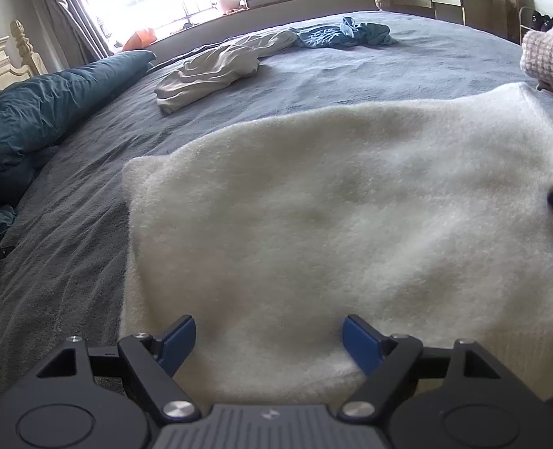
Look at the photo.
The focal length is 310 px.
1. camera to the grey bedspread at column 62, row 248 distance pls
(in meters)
0.317 meters
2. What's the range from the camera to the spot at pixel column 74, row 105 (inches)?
31.2 inches
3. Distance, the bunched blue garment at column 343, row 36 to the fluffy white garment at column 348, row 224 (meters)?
0.697 meters
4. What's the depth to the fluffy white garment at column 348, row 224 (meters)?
0.194 meters
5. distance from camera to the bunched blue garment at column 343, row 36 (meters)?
0.671 meters
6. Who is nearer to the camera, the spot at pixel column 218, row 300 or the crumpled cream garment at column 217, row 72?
The spot at pixel column 218, row 300
